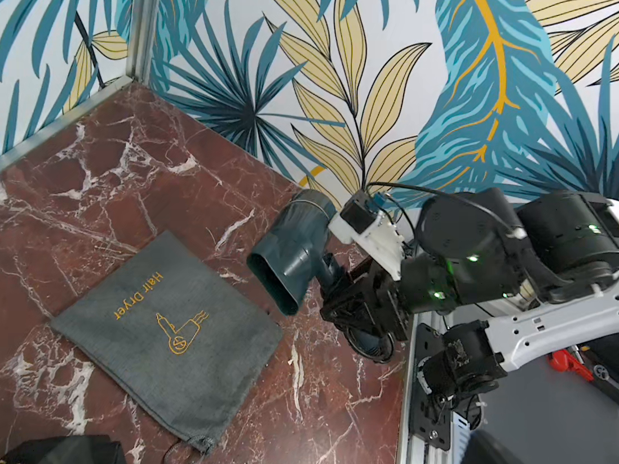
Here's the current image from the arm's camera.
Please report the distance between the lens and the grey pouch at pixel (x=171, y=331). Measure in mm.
In this image, the depth of the grey pouch at pixel (x=171, y=331) is roughly 531 mm.
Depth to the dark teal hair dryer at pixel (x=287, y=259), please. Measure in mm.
The depth of the dark teal hair dryer at pixel (x=287, y=259) is 383 mm.
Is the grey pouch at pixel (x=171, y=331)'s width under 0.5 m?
yes
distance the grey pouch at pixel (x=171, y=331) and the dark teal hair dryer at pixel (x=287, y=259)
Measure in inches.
Taking depth into account, the grey pouch at pixel (x=171, y=331) and the dark teal hair dryer at pixel (x=287, y=259) are 9.5 in apart.
